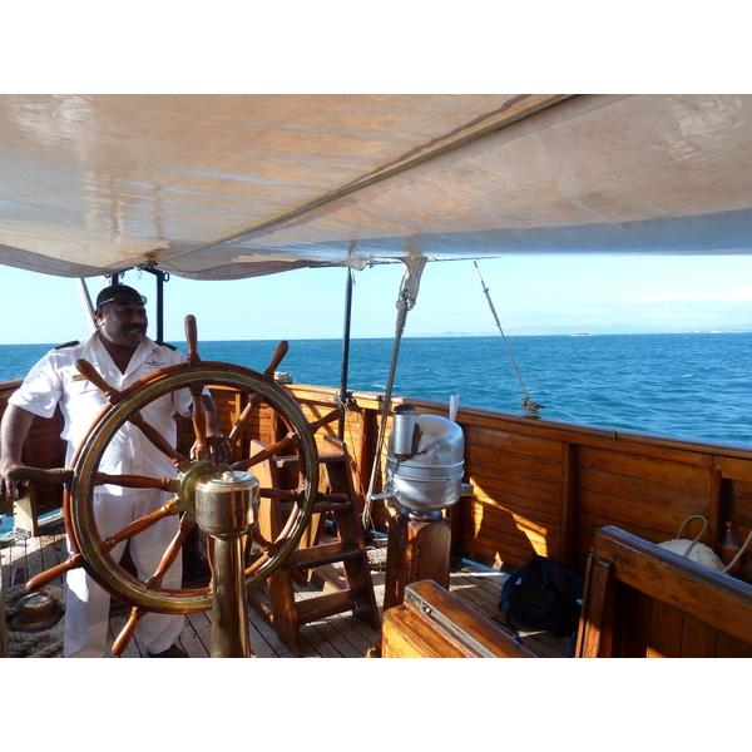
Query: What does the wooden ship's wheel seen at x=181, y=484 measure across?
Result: Approximately 129 cm
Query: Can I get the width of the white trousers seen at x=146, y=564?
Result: Approximately 57 cm
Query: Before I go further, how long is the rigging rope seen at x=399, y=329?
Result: Approximately 161 cm
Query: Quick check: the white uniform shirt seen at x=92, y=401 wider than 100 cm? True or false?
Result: False
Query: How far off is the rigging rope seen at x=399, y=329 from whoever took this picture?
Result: Approximately 449 cm
